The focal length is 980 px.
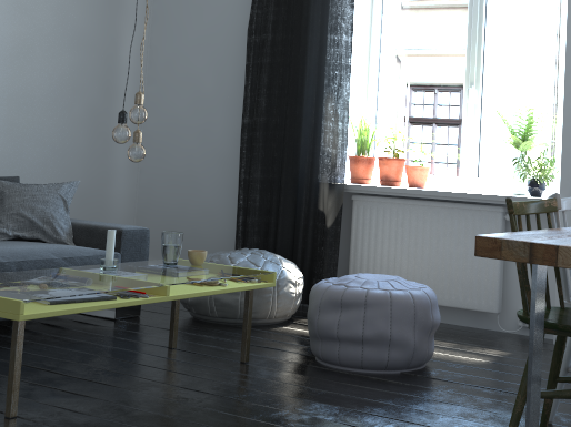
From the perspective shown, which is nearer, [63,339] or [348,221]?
[63,339]

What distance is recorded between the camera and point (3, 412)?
353 centimetres

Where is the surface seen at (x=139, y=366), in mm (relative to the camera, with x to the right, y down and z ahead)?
(-607, 633, 4330)

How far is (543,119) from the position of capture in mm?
5788

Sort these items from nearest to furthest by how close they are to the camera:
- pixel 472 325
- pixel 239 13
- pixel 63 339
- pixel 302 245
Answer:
pixel 63 339, pixel 472 325, pixel 302 245, pixel 239 13

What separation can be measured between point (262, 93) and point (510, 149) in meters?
1.59

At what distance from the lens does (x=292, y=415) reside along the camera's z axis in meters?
3.64

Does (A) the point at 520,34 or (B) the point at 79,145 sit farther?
(B) the point at 79,145

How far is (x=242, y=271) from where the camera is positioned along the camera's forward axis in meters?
9.40

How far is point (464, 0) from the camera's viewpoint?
6.07 metres

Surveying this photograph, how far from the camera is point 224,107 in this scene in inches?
260

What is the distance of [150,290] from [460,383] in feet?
4.49

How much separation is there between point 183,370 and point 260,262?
49.7 inches

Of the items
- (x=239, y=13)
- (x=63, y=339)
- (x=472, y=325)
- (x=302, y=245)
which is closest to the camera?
(x=63, y=339)

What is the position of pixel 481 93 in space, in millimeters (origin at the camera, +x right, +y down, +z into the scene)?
(1226, -744, 6020)

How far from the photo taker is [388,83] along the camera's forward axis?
21.0 feet

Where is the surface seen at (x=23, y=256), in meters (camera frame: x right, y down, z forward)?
(-1.24, 0.19, 4.88)

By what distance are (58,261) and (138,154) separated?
1173 millimetres

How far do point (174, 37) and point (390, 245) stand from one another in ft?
7.29

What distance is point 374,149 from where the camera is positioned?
6.48 m

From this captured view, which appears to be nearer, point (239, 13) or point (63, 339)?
point (63, 339)

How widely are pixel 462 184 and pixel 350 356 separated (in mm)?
2064

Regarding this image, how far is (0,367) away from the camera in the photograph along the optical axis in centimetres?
421
